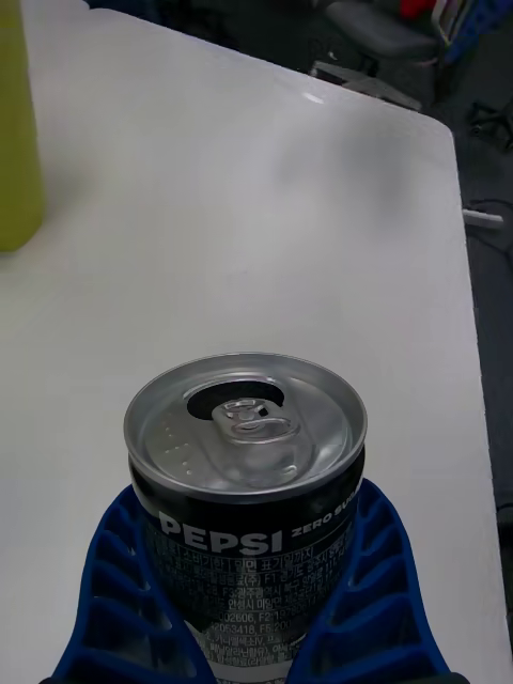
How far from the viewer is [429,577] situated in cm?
27.8

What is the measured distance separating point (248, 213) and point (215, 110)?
202 millimetres

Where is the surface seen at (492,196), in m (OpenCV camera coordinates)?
(1.260, -0.788, 2.216)

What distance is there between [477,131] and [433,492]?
2999 millimetres

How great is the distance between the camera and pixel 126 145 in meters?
0.468

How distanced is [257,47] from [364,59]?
24.42 inches

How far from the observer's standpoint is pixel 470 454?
1.107 feet

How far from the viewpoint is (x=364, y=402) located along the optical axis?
345mm

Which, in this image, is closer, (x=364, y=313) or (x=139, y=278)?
(x=139, y=278)

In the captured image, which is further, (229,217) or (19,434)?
(229,217)

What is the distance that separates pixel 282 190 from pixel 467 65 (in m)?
2.343

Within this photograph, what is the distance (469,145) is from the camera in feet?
8.193

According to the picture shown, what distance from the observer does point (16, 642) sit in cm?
21.6

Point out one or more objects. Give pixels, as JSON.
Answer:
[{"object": "upright black Pepsi can", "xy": [245, 428]}]

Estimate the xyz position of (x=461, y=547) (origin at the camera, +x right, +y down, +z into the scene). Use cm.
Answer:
(14.5, 14.3, 29.3)

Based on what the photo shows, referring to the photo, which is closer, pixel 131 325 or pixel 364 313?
pixel 131 325

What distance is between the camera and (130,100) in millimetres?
520

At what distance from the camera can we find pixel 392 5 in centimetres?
210.2
